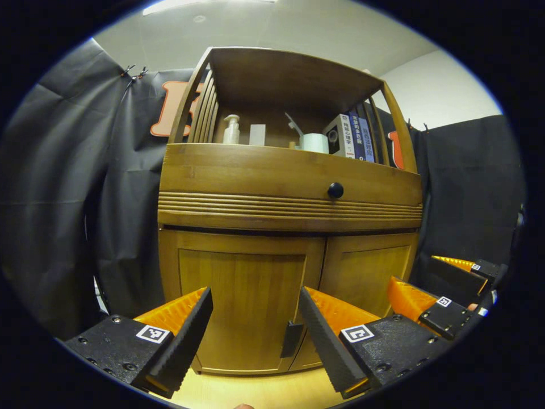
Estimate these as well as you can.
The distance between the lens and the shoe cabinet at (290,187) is 26.9 cm.
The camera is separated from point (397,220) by 29.9 cm.
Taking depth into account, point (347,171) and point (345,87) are 48.4 cm apart.
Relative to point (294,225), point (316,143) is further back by 18.6 cm.
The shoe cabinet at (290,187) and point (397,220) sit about 23.2 cm from each other.
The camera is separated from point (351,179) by 28.7 cm.
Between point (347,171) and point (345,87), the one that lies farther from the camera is point (345,87).
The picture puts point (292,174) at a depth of 27.1 cm.
